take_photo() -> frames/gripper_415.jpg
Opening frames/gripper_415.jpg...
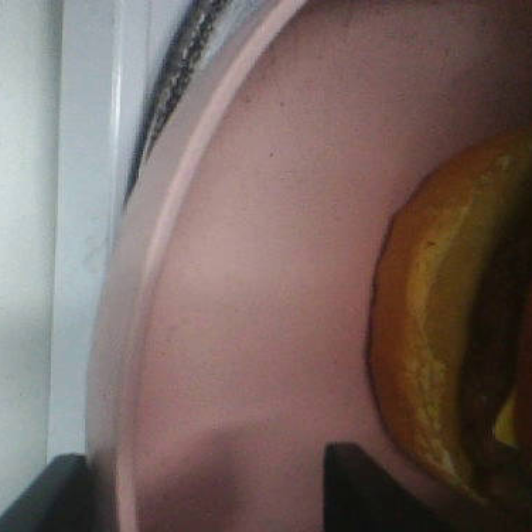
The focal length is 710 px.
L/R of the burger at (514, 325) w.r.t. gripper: Right
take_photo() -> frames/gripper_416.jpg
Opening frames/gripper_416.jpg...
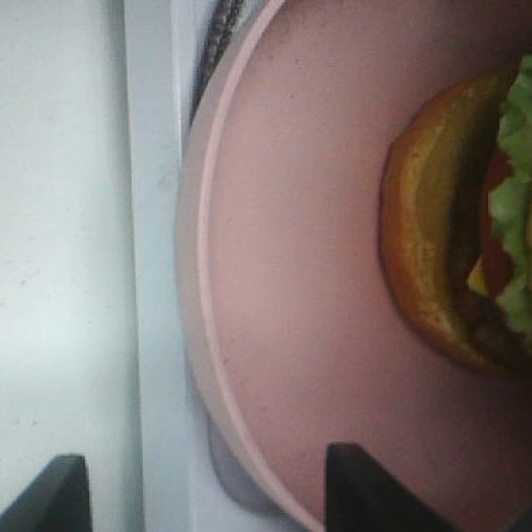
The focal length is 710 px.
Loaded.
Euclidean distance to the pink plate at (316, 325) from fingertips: 4.5 in
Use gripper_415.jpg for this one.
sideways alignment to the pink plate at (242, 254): Right by 0.4 in
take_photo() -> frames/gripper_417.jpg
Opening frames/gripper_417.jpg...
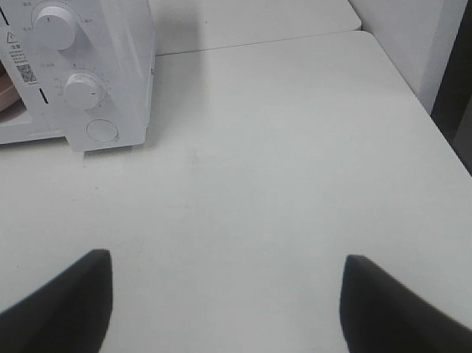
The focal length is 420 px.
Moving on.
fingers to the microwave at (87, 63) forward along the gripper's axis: 13.6 in
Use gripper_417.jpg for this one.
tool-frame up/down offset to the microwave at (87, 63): Up by 0.9 in
